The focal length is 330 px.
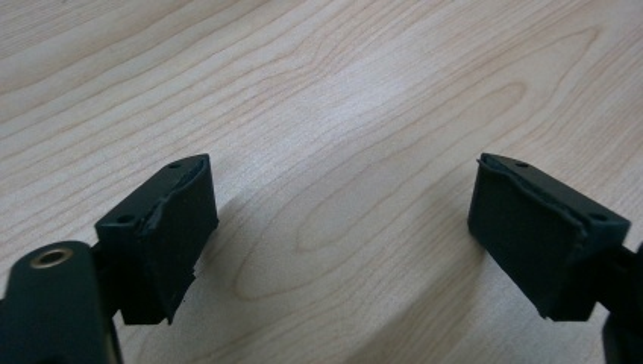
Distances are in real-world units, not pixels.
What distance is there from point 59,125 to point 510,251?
0.144m

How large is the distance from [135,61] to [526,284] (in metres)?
0.145

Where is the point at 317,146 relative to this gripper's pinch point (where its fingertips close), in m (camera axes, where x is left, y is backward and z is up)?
(0.006, -0.004, 0.008)

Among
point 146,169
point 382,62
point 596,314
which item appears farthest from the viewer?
point 382,62

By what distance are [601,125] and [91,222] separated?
175 millimetres

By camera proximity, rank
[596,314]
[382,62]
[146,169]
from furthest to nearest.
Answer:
[382,62] > [146,169] > [596,314]

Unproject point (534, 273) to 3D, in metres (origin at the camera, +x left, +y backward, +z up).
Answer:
(-0.045, -0.069, -0.019)

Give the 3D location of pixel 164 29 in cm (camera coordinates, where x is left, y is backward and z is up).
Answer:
(6.3, -13.2, 6.2)

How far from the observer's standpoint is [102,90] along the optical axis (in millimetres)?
119

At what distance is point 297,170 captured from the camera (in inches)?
4.26

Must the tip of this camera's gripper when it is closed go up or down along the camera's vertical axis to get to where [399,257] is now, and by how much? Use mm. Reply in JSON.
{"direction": "down", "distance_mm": 27}

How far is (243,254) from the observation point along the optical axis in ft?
0.317

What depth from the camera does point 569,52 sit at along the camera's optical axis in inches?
5.20

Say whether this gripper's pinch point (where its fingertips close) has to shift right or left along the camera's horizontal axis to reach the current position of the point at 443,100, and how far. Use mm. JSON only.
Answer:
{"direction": "right", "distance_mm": 40}

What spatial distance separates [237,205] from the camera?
4.04 inches

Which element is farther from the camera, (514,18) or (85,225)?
(514,18)

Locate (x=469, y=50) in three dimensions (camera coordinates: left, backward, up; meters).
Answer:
(-0.059, -0.131, 0.053)

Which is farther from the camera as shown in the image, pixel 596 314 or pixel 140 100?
pixel 140 100

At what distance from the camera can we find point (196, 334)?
87 mm

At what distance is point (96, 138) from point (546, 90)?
0.164 meters

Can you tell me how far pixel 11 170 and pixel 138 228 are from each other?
8.1 cm

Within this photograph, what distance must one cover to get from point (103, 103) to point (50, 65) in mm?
30

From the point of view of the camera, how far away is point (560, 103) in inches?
4.78

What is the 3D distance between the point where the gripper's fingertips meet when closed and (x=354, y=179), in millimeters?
7

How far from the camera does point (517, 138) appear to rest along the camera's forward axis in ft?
0.377

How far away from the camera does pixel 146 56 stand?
0.126 metres
